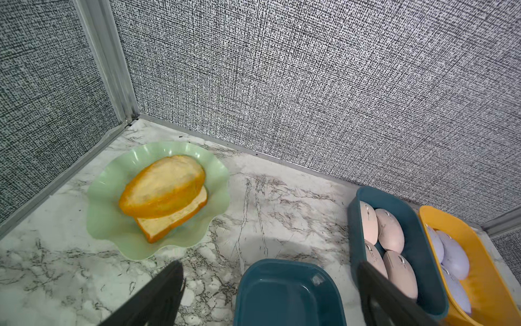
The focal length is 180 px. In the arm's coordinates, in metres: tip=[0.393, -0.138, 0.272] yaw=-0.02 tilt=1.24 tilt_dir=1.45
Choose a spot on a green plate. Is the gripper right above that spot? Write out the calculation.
Green plate: pixel (109, 225)
Going straight down, the gripper lands at: (219, 321)
Error right in the picture ~ -0.188 m
Error up in the picture ~ 0.101 m
Picture right, in the arm's axes = (cos(yaw), sin(yaw)) = (cos(-0.02), sin(-0.02)) = (1.000, -0.020)
Picture up, in the arm's axes = (-sin(yaw), cos(yaw)) = (0.020, 1.000)
Move = error right * picture right + error up * picture up = -0.188 * (1.000, -0.020) + 0.101 * (0.020, 1.000) = (-0.186, 0.105) m
Target = tip + move = (0.393, -0.138) + (-0.186, 0.105) = (0.207, -0.033) m
Distance to move = sqrt((-0.186)**2 + 0.105**2) = 0.214 m
Lined up (within 0.02 m)? 0.214 >= 0.02, so no
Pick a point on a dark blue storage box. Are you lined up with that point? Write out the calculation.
Dark blue storage box: pixel (433, 301)
Going straight down, the gripper lands at: (219, 321)
Error right in the picture ~ 0.368 m
Error up in the picture ~ 0.029 m
Picture right, in the arm's axes = (cos(yaw), sin(yaw)) = (cos(-0.02), sin(-0.02)) = (1.000, -0.020)
Picture up, in the arm's axes = (-sin(yaw), cos(yaw)) = (0.020, 1.000)
Move = error right * picture right + error up * picture up = 0.368 * (1.000, -0.020) + 0.029 * (0.020, 1.000) = (0.369, 0.022) m
Target = tip + move = (0.393, -0.138) + (0.369, 0.022) = (0.762, -0.116) m
Distance to move = sqrt(0.369**2 + 0.022**2) = 0.370 m
Lined up (within 0.02 m)? 0.370 >= 0.02, so no
